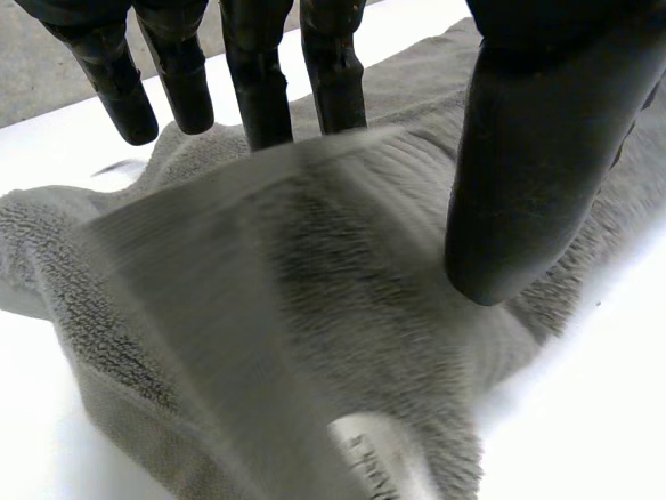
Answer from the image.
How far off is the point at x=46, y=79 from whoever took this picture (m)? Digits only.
0.579
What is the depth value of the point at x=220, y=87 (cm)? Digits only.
59.5
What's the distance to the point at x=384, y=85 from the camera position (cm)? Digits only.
42.9
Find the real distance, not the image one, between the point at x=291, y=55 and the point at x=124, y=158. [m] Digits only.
0.306
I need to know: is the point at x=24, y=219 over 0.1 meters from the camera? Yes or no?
Yes
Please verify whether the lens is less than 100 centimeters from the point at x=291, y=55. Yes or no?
Yes
